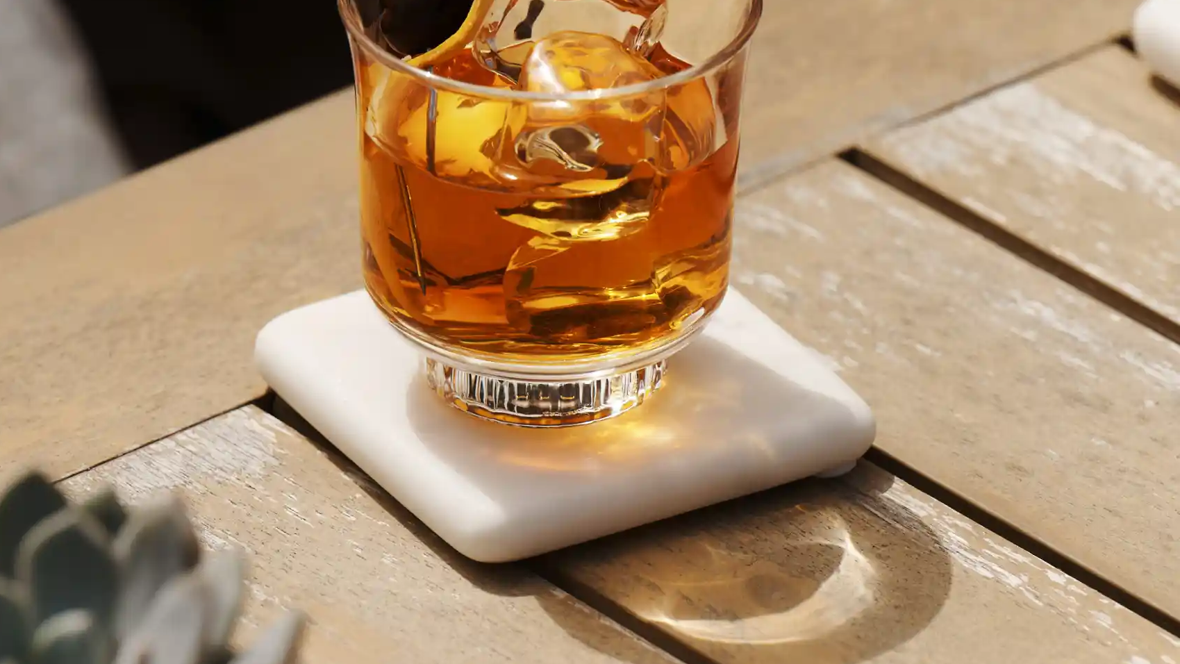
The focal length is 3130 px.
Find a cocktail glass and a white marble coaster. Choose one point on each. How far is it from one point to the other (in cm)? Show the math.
Cocktail glass: at (555, 187), depth ≈ 62.6 cm
White marble coaster: at (569, 472), depth ≈ 64.9 cm
Difference in the image plane ≈ 5.9 cm
Depth difference = 64.9 - 62.6 = 2.3 cm
Total distance = √(difference in the image plane² + depth difference²) = √(5.9² + 2.3²) = 6.3 cm
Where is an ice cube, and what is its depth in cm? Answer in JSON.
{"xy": [574, 1], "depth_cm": 65.6}
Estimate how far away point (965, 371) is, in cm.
69.8
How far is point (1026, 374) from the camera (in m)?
0.697
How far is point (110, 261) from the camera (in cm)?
73.3
